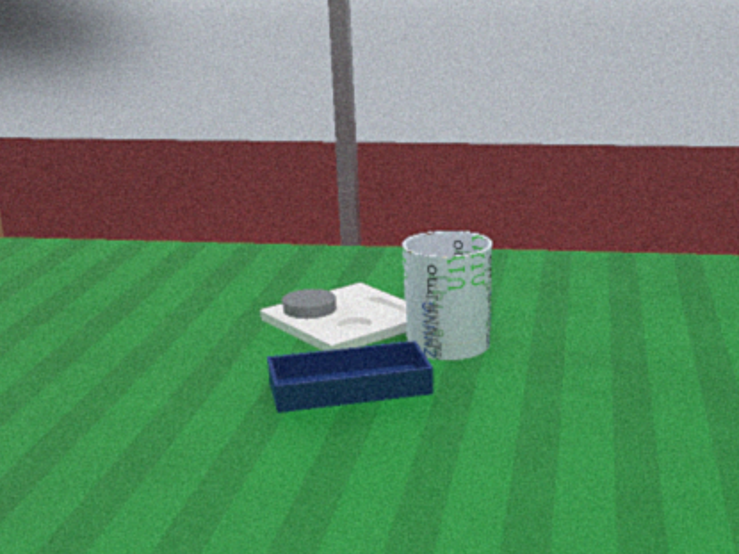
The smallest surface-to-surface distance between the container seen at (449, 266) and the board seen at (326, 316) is 1.0 cm.
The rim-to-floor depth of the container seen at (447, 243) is 6.8 cm.
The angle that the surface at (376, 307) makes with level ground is 6 degrees.
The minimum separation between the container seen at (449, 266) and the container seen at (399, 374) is 1.5 cm.
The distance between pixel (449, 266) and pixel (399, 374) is 8.9 cm.
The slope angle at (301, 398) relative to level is 90 degrees.
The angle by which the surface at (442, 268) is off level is 90 degrees.
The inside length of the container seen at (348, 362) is 9.9 cm.
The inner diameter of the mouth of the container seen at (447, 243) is 6.0 cm.
